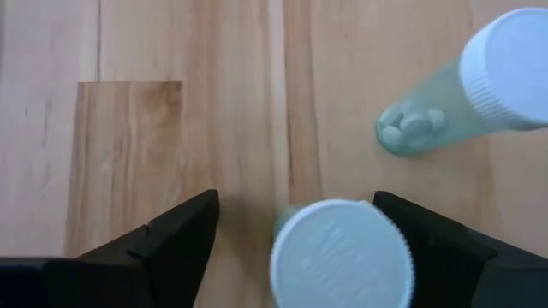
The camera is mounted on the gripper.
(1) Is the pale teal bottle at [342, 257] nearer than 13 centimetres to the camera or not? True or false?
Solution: true
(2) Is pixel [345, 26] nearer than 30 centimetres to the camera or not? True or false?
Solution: true
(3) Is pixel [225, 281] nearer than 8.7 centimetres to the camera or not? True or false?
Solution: false
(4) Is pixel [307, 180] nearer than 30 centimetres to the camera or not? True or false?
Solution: true
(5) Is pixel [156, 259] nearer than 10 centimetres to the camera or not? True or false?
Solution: true
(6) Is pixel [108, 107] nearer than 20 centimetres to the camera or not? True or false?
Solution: true
